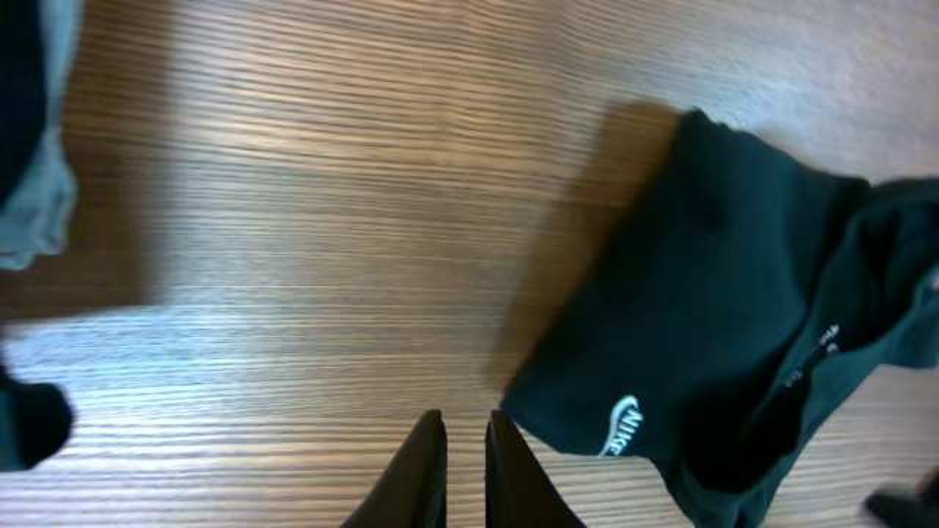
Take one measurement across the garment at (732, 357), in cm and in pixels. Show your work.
Real span ≈ 18.2 cm
Edge pixels: (660, 471), (849, 177)
Span in pixels = sqrt((849 - 660)^2 + (471 - 177)^2) = 350 px
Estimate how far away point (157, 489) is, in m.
0.22
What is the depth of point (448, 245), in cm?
20.6
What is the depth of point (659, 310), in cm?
21.0
